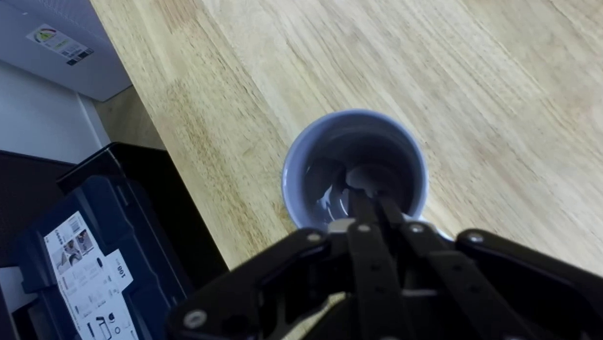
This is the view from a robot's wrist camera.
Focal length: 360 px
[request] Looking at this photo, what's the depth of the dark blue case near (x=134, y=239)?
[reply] 25.2 inches
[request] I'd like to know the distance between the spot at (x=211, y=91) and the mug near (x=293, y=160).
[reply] 8.3 inches
